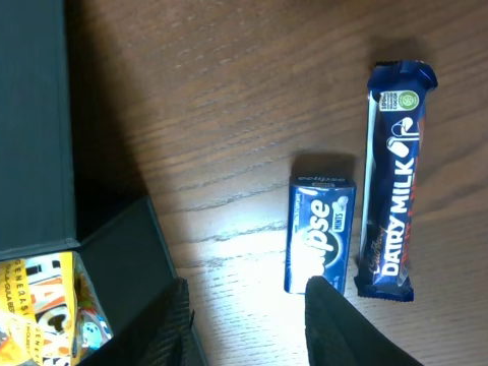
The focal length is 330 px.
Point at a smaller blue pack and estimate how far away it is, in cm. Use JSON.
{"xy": [321, 196], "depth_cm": 19.3}
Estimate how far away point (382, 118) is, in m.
0.176
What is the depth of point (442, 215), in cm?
20.7
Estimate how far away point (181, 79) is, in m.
0.207
